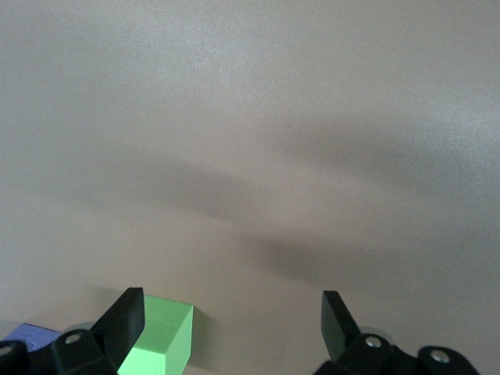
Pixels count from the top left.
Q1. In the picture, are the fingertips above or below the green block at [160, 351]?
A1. above

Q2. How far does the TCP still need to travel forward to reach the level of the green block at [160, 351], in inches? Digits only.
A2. 2.3

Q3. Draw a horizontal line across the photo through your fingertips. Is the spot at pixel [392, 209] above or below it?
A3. above

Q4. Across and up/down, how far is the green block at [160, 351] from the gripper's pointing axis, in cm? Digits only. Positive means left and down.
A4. (+5.9, +6.5)

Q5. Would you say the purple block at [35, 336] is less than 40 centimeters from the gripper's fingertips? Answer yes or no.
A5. yes

